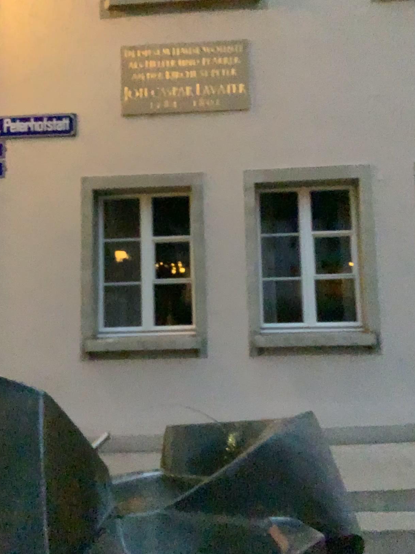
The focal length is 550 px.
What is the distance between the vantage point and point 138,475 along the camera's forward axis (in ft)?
6.69

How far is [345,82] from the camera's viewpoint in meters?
4.82

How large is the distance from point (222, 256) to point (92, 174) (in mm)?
1377

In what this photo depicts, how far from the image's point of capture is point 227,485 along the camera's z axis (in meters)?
1.55

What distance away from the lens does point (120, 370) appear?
4.70 meters

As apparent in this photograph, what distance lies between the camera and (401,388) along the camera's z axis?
4.51 m

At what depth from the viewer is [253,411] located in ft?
15.1

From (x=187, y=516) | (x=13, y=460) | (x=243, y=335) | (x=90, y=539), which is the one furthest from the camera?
(x=243, y=335)

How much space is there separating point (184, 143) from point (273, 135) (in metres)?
0.79

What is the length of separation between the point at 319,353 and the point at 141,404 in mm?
1560

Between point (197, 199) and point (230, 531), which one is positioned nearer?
point (230, 531)

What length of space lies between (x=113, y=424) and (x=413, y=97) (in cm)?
383

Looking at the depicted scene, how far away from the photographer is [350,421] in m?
4.50

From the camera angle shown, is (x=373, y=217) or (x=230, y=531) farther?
(x=373, y=217)

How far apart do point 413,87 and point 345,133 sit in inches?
29.7

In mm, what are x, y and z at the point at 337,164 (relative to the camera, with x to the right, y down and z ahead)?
(1125, -976, 4678)

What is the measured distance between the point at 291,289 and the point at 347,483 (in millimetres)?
1877

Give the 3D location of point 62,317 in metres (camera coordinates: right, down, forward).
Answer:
(-1.26, 0.35, 4.76)

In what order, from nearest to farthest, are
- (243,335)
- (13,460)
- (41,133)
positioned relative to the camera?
(13,460) < (243,335) < (41,133)

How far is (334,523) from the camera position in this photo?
5.00ft

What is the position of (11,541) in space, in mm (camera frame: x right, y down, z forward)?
(-440, 592, 1251)

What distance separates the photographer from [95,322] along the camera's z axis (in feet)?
16.0

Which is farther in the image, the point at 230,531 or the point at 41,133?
the point at 41,133
